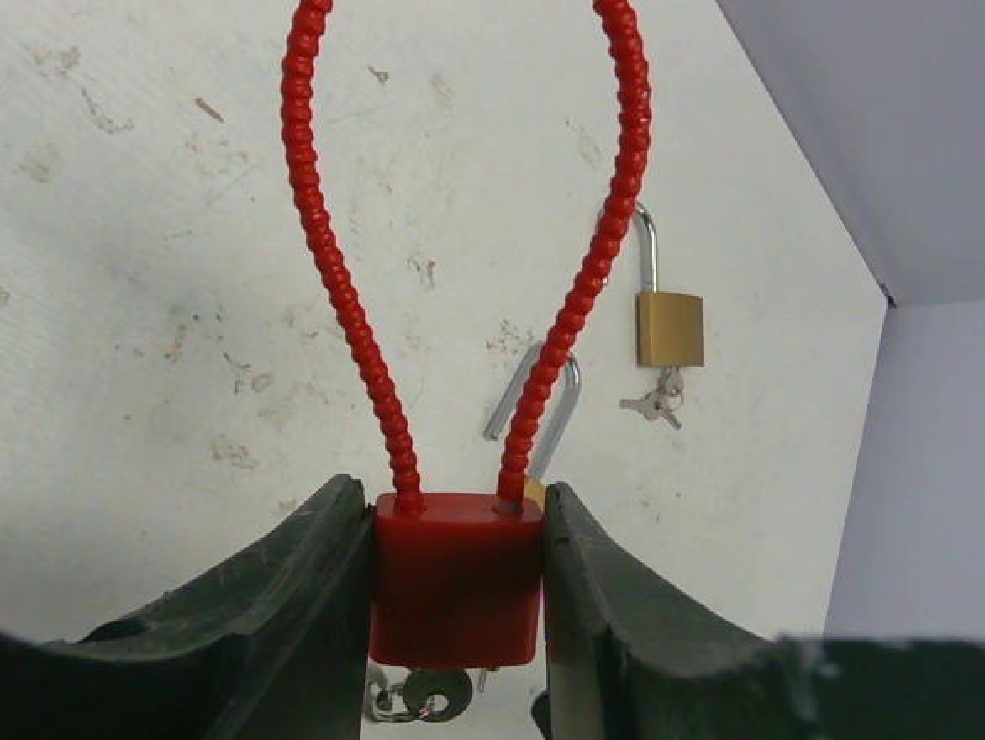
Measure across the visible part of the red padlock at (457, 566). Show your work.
Physical span ~ 3.4 cm
Edges: (454, 667), (460, 492)
Span in the image = sqrt((460 - 454)**2 + (667 - 492)**2) = 175 px
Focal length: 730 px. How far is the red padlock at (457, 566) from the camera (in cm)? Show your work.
Depth = focal length * physical span / span in the image = 730 * 3.4 / 175 = 14.2 cm
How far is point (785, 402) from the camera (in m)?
0.655
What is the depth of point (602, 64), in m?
0.468
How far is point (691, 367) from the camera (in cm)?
54.5
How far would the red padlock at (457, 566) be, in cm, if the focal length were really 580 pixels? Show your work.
Depth = focal length * physical span / span in the image = 580 * 3.4 / 175 = 11.3 cm
